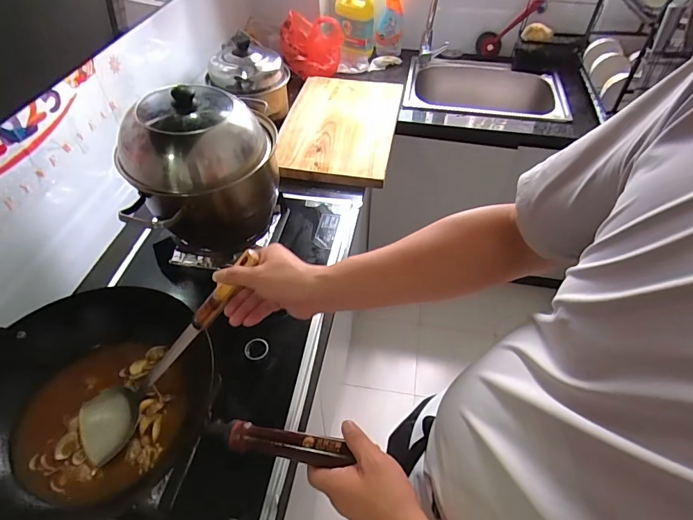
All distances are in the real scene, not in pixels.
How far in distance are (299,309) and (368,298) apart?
82 mm

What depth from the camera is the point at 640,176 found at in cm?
25.9

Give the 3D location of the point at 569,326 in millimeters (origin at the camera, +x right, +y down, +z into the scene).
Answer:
(152, 45, 280)

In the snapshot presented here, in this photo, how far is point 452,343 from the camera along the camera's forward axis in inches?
63.63

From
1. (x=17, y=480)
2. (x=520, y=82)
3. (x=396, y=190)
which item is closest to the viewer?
(x=17, y=480)

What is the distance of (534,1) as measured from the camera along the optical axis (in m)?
1.454

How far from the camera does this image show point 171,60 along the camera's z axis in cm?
121.8

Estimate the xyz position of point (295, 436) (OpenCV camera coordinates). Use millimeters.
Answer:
(-58, 199, 468)

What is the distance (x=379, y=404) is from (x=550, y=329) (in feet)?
4.218

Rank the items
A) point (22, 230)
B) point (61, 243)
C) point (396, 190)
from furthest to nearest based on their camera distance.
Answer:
point (396, 190)
point (61, 243)
point (22, 230)

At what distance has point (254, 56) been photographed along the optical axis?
3.665 ft

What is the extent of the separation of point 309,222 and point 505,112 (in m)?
0.774

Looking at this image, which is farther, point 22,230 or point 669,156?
point 22,230

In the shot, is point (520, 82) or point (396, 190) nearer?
point (396, 190)

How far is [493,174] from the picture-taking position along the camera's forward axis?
137.9 cm

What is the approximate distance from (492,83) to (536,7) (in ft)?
0.905

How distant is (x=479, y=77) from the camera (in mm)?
1616

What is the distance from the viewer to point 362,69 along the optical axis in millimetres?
1534

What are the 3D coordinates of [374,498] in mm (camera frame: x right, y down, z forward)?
(26, 220, 381)

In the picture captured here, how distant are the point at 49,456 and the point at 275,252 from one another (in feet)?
1.366

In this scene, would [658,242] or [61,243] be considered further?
[61,243]

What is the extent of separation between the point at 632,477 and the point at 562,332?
10.0 cm

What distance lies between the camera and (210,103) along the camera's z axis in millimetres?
704
